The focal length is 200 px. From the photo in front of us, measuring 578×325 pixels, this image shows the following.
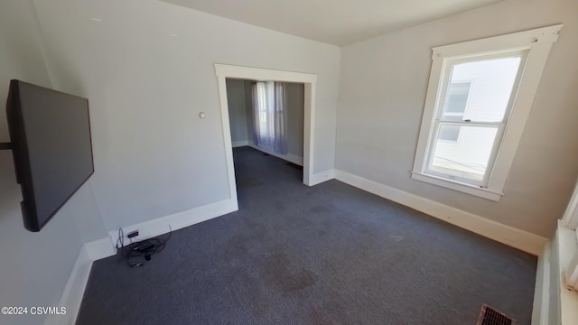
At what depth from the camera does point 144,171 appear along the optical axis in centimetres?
220

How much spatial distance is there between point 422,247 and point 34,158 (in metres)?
3.00

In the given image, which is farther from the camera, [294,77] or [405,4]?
[294,77]

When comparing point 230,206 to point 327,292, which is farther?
point 230,206

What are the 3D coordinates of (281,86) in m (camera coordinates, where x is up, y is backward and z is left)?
(1.81, -4.79, 0.18)

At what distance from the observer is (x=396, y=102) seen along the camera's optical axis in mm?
2865

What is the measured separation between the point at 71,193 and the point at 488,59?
3770 millimetres

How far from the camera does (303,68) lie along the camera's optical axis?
3123mm

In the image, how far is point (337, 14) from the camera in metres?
2.23

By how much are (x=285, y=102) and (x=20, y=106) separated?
171 inches

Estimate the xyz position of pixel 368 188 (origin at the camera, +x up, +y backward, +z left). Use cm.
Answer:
(-44, -349, -138)

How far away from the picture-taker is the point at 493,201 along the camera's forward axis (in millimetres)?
2242

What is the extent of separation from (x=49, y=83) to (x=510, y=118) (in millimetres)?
4196

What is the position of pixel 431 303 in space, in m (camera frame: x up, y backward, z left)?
(-1.10, -1.57, -1.11)

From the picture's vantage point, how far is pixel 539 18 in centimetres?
178

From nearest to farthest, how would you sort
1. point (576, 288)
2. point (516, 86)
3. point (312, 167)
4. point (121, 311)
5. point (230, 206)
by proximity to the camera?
point (576, 288) → point (121, 311) → point (516, 86) → point (230, 206) → point (312, 167)

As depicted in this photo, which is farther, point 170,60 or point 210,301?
point 170,60

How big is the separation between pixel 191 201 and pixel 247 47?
6.80 ft

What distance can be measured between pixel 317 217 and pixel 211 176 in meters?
1.52

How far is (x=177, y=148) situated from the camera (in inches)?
92.3

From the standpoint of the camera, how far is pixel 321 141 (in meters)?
3.73

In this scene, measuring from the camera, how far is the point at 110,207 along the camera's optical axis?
209cm

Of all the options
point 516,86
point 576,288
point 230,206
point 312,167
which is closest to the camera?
point 576,288
